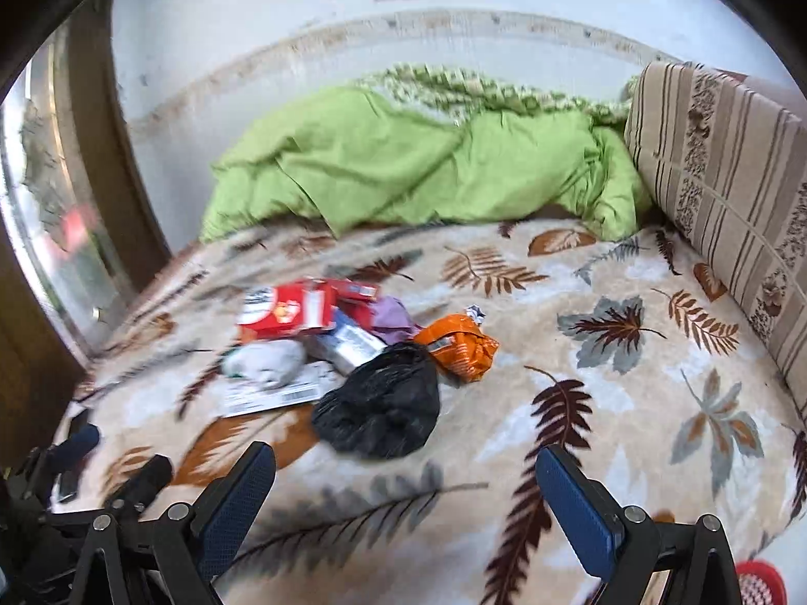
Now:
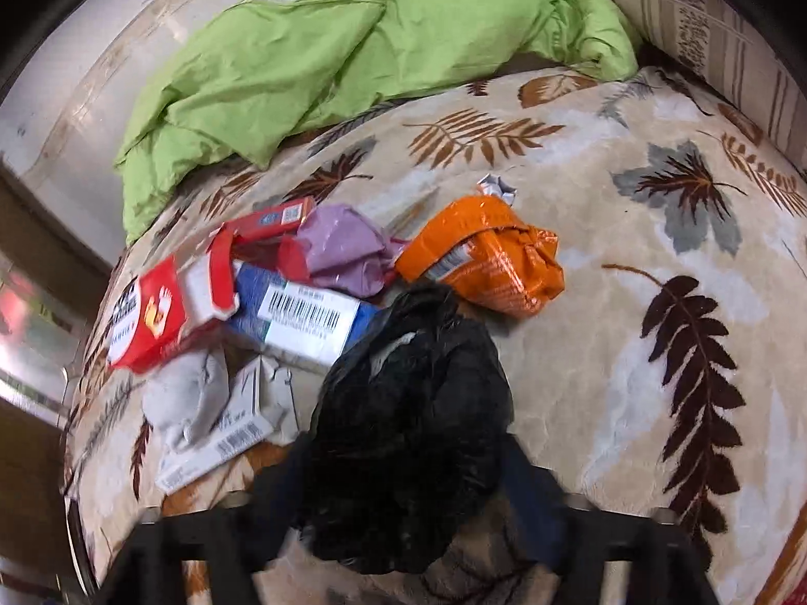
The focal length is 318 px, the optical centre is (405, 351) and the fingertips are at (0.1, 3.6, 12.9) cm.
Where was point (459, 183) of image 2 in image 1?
[463, 302]
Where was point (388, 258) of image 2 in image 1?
[410, 333]
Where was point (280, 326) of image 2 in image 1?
[346, 346]
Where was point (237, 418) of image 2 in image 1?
[305, 384]
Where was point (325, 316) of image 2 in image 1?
[370, 349]
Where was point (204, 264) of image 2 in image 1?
[317, 299]
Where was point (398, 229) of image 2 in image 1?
[419, 320]
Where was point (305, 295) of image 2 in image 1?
[364, 336]
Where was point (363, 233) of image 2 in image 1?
[402, 316]
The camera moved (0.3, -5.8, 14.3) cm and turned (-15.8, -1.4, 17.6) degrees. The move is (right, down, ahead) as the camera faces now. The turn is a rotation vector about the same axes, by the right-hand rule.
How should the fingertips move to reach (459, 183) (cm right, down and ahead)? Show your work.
Same point in image 1: (463, 302)
Lens distortion: too large to triangulate
Estimated depth ≈ 22.1 cm
Right of the camera ≈ 4.2 cm
Down from the camera ≈ -13.1 cm
From the fingertips = (right, down, depth) − fingertips = (4.2, -13.1, 22.1) − (0.1, 3.6, 12.9) = (4.1, -16.7, 9.2) cm
Between the fingers? no
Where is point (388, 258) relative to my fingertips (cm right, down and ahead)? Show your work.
Same point in image 1: (410, 333)
Lens distortion: small
With the camera's turn undone = (410, 333) rotated by (15.8, 1.4, -17.6) degrees = (398, 241)
Disparity in y = 241 − 258 = -17 px
Pixels from centre = 241 − 351 = -110 px
Depth = (focal length × move down − pixels from centre × move ahead) / disparity = (318 × (-5.8) − (-110) × 14.3) / (-17) = (-1844.4 − (-1573)) / (-17) = -271.4 / (-17) = 16.0 cm
Right of the camera ≈ -0.9 cm
Down from the camera ≈ -4.8 cm
From the fingertips = (right, down, depth) − fingertips = (-0.9, -4.8, 16.0) − (0.1, 3.6, 12.9) = (-1.0, -8.4, 3.1) cm
Between the fingers? no
